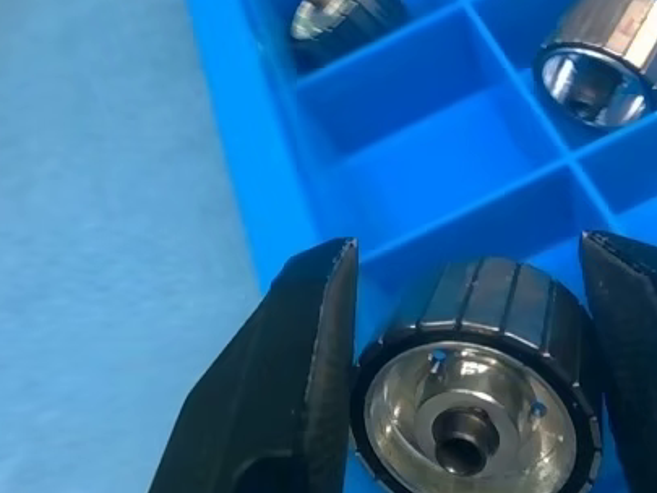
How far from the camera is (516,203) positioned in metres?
0.130

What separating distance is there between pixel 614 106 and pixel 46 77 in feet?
0.776

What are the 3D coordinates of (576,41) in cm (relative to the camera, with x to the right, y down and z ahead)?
(5.8, -4.8, 14.0)

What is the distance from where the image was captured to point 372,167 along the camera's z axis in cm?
18.0

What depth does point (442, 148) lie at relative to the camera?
0.174 metres

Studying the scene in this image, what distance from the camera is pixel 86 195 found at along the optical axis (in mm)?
236

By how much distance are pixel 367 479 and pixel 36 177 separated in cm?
19.8

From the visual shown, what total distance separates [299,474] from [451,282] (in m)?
0.038

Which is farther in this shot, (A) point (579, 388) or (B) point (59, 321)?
(B) point (59, 321)

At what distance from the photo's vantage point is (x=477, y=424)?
8.2 cm

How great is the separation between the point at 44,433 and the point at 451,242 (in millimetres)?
137

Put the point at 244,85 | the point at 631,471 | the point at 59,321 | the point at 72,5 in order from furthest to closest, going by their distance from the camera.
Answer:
the point at 72,5
the point at 59,321
the point at 244,85
the point at 631,471

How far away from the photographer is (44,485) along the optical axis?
18.9 cm

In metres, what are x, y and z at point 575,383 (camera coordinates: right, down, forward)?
(0.030, 0.017, 0.076)

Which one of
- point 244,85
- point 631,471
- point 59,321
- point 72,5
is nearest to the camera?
point 631,471

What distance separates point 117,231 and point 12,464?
0.075 m

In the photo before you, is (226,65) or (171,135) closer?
(226,65)

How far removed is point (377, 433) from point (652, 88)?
0.336ft

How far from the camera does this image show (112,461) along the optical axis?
18.3cm

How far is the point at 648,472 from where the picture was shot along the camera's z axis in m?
0.069

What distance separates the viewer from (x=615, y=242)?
82mm

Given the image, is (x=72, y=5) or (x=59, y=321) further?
(x=72, y=5)

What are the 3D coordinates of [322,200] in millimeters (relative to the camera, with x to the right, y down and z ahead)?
(-1, -10, 142)
